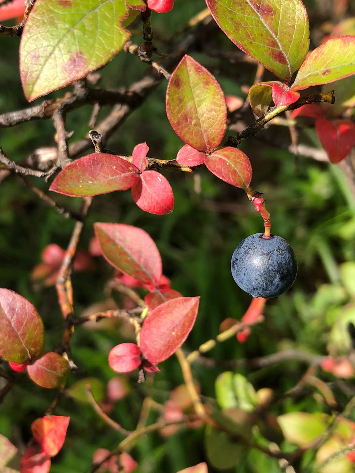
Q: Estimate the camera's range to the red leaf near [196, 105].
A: About 9.2 cm
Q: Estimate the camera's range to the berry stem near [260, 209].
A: About 9.1 cm
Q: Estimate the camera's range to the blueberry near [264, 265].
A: About 9.7 cm
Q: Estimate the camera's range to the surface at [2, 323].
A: About 10.1 cm
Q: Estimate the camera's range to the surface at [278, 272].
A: About 9.7 cm
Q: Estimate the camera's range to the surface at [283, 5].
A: About 9.2 cm
